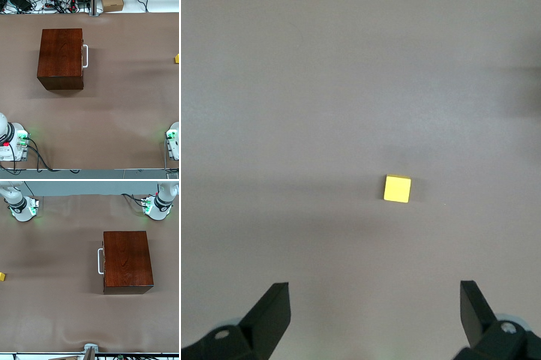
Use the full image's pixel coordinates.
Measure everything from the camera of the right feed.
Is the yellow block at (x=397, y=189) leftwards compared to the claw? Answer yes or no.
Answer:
No
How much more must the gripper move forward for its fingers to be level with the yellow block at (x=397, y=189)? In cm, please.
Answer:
42.8 centimetres or so.
